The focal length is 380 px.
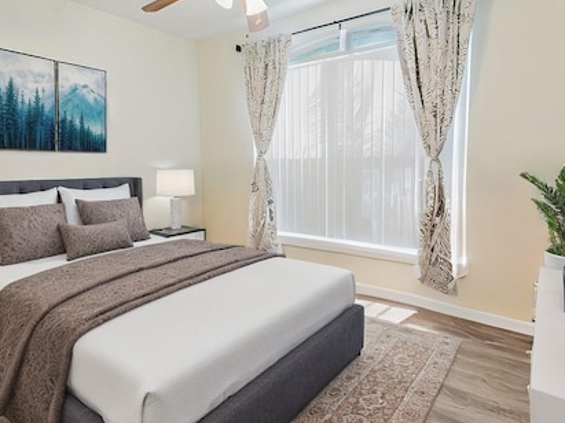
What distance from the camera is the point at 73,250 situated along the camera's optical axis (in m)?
2.63

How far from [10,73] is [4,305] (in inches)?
82.8

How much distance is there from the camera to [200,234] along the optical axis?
409 cm

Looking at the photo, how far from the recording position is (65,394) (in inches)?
56.8

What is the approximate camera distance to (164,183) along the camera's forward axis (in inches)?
156

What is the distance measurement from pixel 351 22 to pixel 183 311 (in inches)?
120

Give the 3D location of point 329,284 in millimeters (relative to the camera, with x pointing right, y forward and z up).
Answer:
(261, 2248, -423)

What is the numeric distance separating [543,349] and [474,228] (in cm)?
182

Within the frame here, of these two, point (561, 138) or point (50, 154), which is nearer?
point (561, 138)

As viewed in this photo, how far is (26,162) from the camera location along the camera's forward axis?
313 centimetres

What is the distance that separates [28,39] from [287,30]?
2.46m

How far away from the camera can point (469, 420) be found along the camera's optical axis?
2003 millimetres

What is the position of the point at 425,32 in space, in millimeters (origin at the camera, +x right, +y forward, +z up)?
(1132, 3057, 1442)

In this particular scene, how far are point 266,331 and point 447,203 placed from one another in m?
2.09

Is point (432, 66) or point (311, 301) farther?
point (432, 66)

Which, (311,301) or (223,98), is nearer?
(311,301)

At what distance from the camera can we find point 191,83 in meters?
4.60

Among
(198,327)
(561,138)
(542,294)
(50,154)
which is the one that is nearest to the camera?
(198,327)

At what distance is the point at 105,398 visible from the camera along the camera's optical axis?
1.33 m

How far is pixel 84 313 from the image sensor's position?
5.29ft

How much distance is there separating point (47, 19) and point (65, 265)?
7.65 ft

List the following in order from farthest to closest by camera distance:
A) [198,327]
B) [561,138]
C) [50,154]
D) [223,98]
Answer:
[223,98] → [50,154] → [561,138] → [198,327]

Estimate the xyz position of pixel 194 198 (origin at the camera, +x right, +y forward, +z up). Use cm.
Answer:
(-115, 478, 17)
